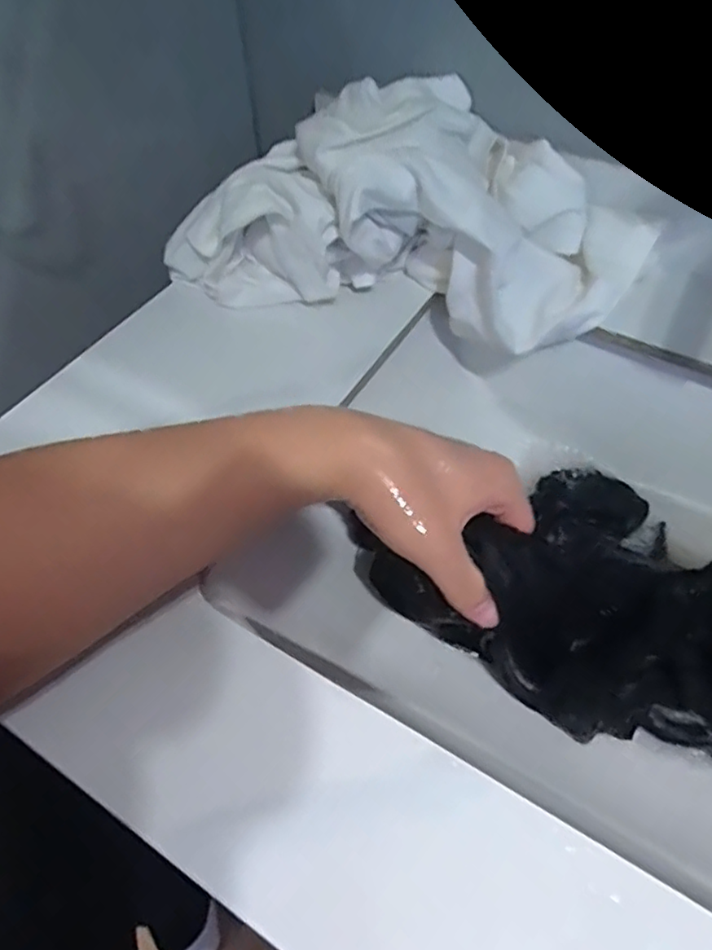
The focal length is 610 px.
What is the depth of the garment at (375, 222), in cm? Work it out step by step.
Opposite edges: (217, 187), (648, 257)
Real span: about 31.5 cm
Span in the image = sqrt((648 - 217)^2 + (257 - 187)^2) = 437 px
Distance from the camera = focal length * real span / span in the image = 610 * 31.5 / 437 = 44.0 cm
